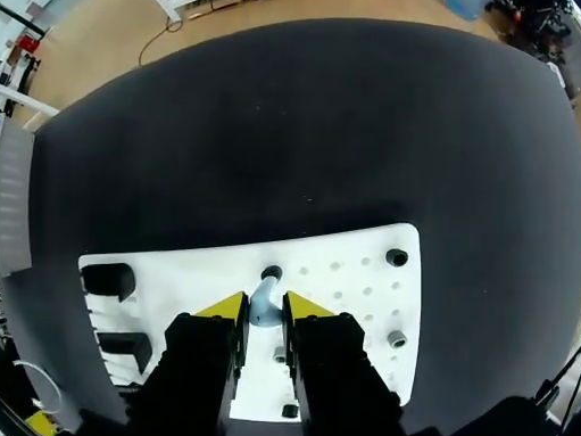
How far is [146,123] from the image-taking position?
173 mm

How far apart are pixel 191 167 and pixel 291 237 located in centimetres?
9.0

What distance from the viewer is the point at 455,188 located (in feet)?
0.49

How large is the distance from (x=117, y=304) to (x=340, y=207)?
20.4 cm

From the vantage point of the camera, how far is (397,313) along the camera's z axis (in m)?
0.14

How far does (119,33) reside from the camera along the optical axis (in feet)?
3.46

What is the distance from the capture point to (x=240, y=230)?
0.16m

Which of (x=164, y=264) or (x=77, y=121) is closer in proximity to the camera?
(x=164, y=264)

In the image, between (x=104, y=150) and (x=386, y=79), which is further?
(x=104, y=150)

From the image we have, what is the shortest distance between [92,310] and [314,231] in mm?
229

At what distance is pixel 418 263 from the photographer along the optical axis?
0.475 feet

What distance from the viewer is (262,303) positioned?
9.7 centimetres

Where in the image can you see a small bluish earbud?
(262, 302)

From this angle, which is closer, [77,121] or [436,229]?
[436,229]

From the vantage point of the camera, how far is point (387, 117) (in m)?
0.15

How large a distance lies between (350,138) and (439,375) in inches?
8.33

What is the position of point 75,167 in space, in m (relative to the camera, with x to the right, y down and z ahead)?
(-0.236, -0.053, 0.182)

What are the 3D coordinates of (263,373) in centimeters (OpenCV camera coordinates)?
(-1.8, 11.8, 15.3)
